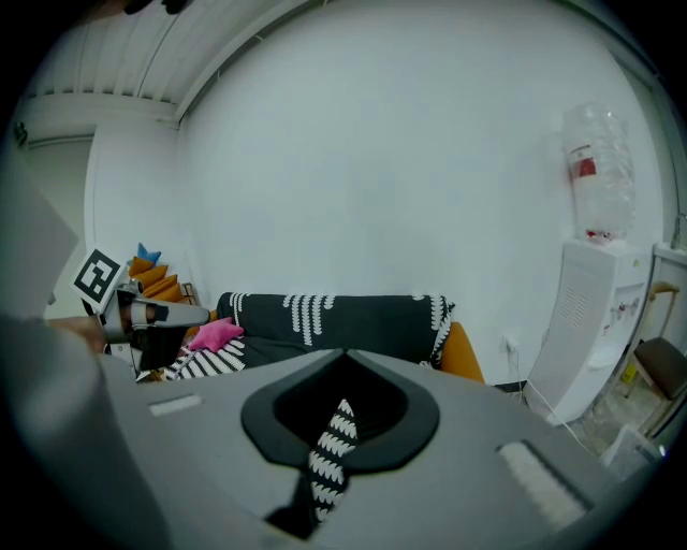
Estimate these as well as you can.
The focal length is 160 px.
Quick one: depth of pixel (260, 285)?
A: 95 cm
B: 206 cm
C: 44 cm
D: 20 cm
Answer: A: 95 cm
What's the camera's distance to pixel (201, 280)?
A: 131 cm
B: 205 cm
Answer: A: 131 cm
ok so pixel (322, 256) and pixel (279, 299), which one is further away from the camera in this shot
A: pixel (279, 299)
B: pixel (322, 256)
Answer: A: pixel (279, 299)
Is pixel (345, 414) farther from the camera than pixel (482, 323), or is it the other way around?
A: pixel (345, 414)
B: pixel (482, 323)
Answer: B: pixel (482, 323)
